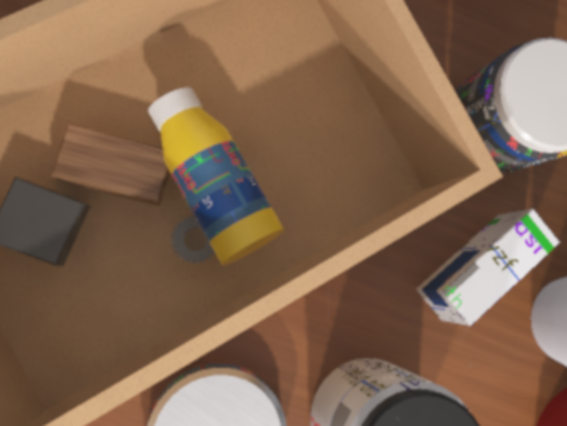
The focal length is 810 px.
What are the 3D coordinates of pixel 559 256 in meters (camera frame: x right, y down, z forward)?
(0.202, 0.032, 0.577)

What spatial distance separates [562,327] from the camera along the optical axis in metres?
0.50

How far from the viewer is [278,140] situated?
1.828 ft

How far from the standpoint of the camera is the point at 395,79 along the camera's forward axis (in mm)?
502

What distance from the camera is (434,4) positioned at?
22.83 inches

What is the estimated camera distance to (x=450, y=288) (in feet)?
1.65

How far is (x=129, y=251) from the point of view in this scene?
54.2cm

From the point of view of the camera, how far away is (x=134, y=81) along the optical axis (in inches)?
21.63

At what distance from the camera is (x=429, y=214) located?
44.5 cm

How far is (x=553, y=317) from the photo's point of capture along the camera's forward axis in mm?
523
